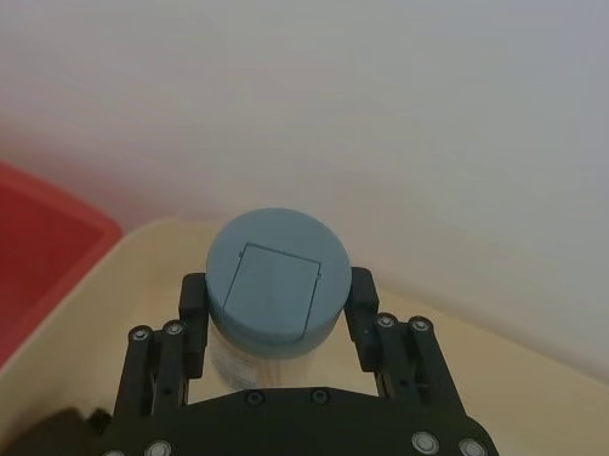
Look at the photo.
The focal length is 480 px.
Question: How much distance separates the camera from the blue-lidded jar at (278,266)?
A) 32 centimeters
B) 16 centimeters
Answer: B

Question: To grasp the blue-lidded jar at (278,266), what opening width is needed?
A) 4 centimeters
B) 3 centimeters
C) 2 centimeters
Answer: A

